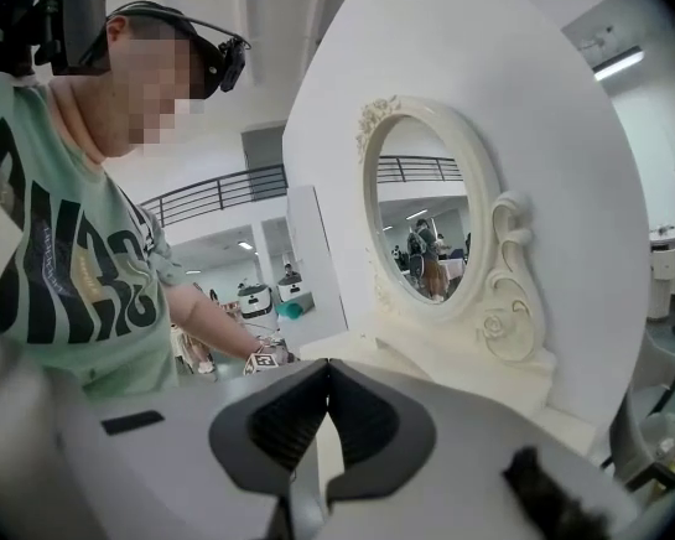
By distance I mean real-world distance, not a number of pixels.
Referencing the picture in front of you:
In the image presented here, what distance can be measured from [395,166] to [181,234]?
469.6 centimetres

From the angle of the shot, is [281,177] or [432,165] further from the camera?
[281,177]

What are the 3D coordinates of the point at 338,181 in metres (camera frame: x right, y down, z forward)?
(0.011, -0.558, 1.114)

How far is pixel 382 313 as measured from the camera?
84.5 cm

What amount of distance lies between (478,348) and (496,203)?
32.3 cm

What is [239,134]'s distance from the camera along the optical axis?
12.163 feet

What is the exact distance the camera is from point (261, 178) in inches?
154.76

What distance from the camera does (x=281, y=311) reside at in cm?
170.1

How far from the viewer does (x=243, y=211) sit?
12.279ft

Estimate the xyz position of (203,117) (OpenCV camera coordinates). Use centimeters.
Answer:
(-334.2, -389.7, 328.3)

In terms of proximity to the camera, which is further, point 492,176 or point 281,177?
point 281,177

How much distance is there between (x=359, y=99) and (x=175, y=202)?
193.47 inches

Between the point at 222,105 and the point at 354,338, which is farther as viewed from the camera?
the point at 222,105

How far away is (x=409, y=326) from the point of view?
659mm

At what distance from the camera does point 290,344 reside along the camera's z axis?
65.08 inches

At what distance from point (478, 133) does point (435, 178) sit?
0.164 meters

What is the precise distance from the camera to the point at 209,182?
361.3 centimetres
